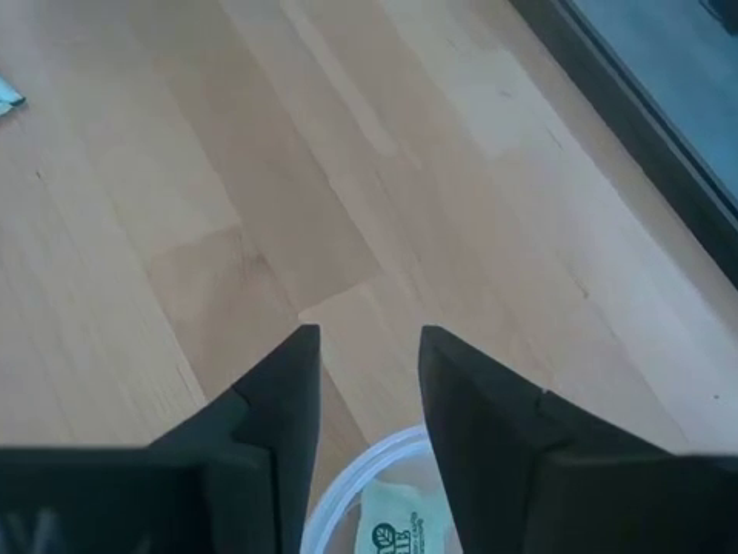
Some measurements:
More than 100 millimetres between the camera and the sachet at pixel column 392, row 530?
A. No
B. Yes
B

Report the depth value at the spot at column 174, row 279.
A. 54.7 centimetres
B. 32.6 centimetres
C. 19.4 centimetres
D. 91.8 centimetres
C

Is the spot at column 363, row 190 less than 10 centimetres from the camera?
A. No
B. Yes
A

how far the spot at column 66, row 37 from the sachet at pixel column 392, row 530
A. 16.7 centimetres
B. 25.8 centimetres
B

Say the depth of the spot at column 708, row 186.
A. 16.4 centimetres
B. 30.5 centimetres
B

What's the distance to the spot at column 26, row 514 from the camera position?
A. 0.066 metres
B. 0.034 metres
B

